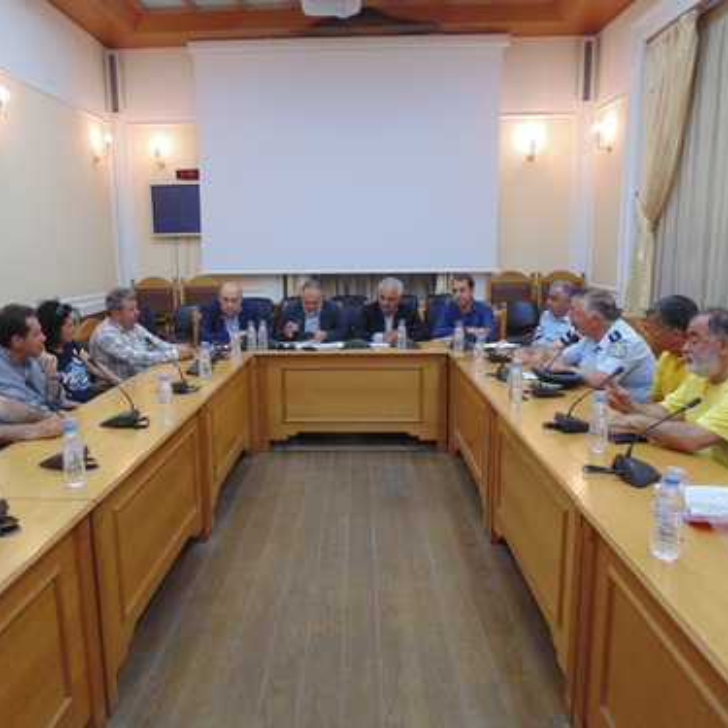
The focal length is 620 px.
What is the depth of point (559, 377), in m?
3.168
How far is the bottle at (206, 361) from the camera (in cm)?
367.2
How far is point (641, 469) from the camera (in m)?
2.018
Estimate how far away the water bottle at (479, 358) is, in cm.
385.0
